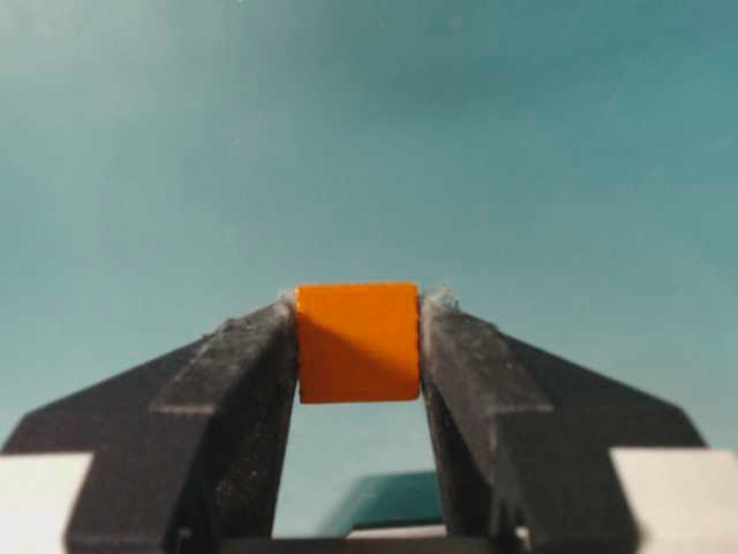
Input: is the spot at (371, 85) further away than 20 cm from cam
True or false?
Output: true
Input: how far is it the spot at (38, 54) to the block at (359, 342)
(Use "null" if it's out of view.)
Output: about 24.0 cm
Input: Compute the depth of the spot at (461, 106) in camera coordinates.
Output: about 29.9 cm
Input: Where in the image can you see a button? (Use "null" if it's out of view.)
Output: null
